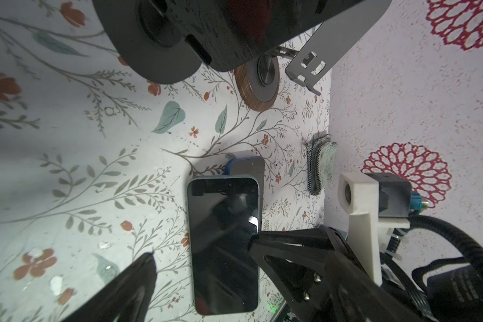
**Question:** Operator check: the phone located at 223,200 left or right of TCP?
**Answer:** Horizontally, the phone located at 223,200 is offset from the gripper to the left.

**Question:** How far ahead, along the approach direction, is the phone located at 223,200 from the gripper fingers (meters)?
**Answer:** Depth-wise, along the approach, the phone located at 223,200 lies in front of the fingers by 0.081 m.

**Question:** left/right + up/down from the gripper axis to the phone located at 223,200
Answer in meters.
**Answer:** The alignment correction needed for the phone located at 223,200 in the tool frame is 0.022 m left and 0.028 m down.

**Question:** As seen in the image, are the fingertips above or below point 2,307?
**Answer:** In the image, the fingertips are above point 2,307.

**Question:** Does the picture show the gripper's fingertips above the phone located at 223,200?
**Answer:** No.

